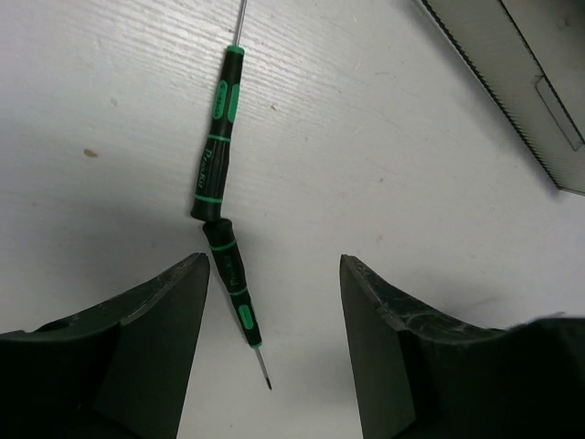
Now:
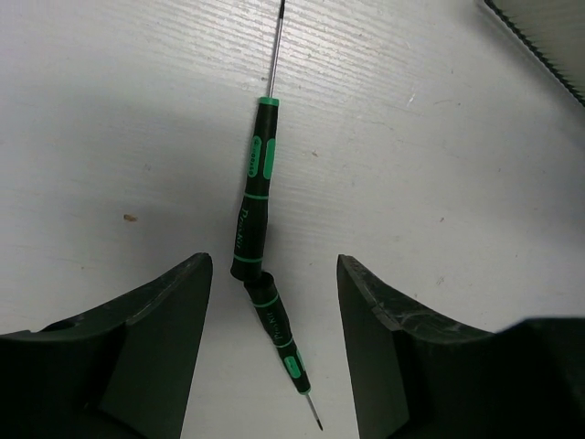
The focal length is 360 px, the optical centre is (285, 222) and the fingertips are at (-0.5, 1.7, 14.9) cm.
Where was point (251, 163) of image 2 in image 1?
[216, 105]
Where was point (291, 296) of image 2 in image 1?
[246, 244]
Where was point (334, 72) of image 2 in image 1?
[292, 34]
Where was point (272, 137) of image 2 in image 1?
[237, 83]
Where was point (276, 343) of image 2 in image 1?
[230, 290]
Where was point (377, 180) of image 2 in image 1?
[327, 138]
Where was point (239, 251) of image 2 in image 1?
[201, 191]
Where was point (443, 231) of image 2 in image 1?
[382, 191]
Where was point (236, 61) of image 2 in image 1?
[205, 12]
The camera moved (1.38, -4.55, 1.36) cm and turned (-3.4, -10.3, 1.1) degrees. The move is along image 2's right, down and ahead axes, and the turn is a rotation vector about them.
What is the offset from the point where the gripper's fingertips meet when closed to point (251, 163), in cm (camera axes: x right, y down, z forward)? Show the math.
Same point in image 1: (216, 105)
Lens distortion: small
Corrected for the turn = (216, 105) rotated by (3.4, 10.3, -1.1) degrees = (278, 84)
Parallax in y = 84 - 163 = -79 px
Pixels from centre = 84 - 222 = -138 px
Depth = (focal length * move down - pixels from centre * move ahead) / parallax = (360 * (-4.55) - (-138) * 1.36) / (-79) = (-1638 - (-187.68)) / (-79) = -1450.32 / (-79) = 18.4 cm
Right of the camera = (x - centre x) * depth / focal length = (251 - 285) * 18.4 / 360 = -1.7 cm
Down from the camera = (y - centre y) * depth / focal length = (163 - 222) * 18.4 / 360 = -3.0 cm
Offset = (right, down, depth) - fingertips = (-1.7, -3.0, 18.4) - (-0.5, 1.7, 14.9) = (-1.2, -4.7, 3.5) cm
Between the fingers? no
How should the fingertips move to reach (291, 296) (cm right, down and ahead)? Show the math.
Same point in image 1: (246, 244)
Lens distortion: small
Corrected for the turn = (246, 244) rotated by (3.4, 10.3, -1.1) degrees = (311, 223)
Parallax in y = 223 - 296 = -73 px
Pixels from centre = 223 - 222 = 1 px
Depth = (focal length * move down - pixels from centre * move ahead) / parallax = (360 * (-4.55) - 1 * 1.36) / (-73) = (-1638 - 1.36) / (-73) = -1639.36 / (-73) = 22.5 cm
Right of the camera = (x - centre x) * depth / focal length = (291 - 285) * 22.5 / 360 = 0.4 cm
Down from the camera = (y - centre y) * depth / focal length = (296 - 222) * 22.5 / 360 = 4.6 cm
Offset = (right, down, depth) - fingertips = (0.4, 4.6, 22.5) - (-0.5, 1.7, 14.9) = (0.9, 2.9, 7.6) cm
Between the fingers? no
